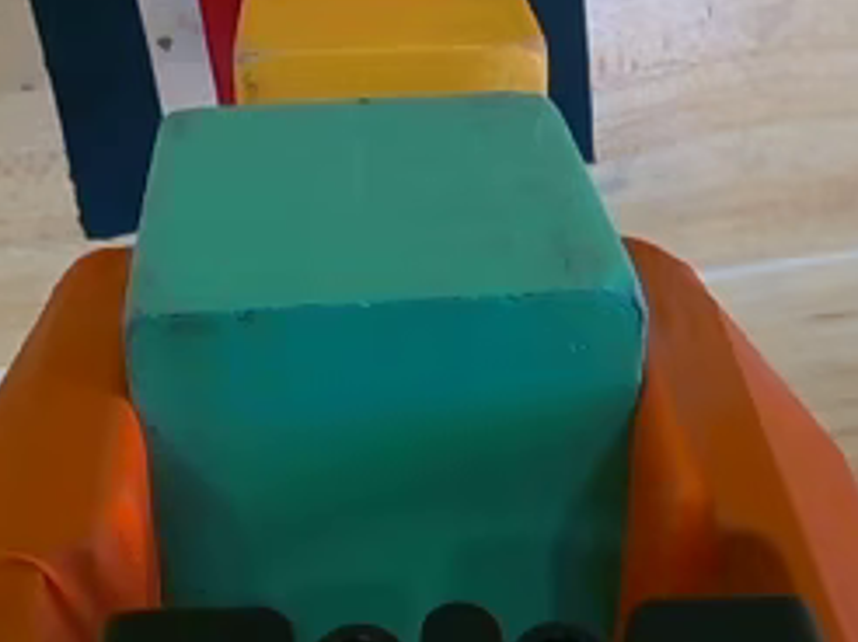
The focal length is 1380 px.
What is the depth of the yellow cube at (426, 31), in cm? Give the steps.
Physical span ≈ 3.8 cm
Endpoints: (237, 39), (540, 27)
Span in pixels = √((540 − 237)² + (39 − 27)²) = 303 px
Distance = focal length × physical span ÷ span in pixels = 1380 × 3.8 ÷ 303 = 17.3 cm
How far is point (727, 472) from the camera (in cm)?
10.2
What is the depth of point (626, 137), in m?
0.266
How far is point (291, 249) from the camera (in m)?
0.115
